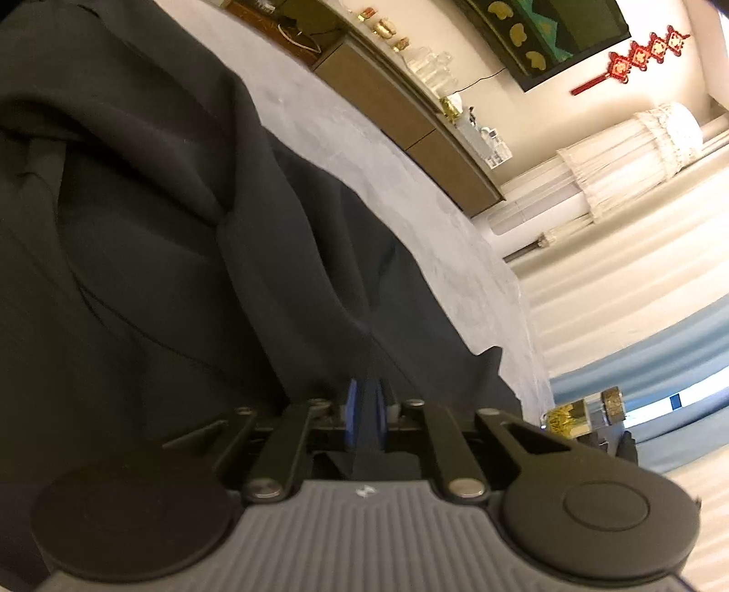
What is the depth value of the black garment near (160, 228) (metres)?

0.141

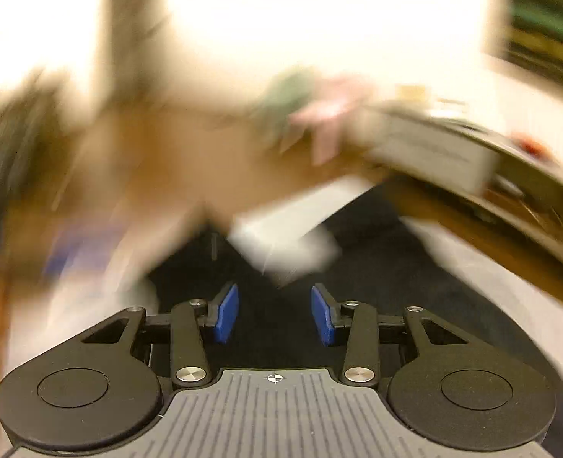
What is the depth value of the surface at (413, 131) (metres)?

1.273

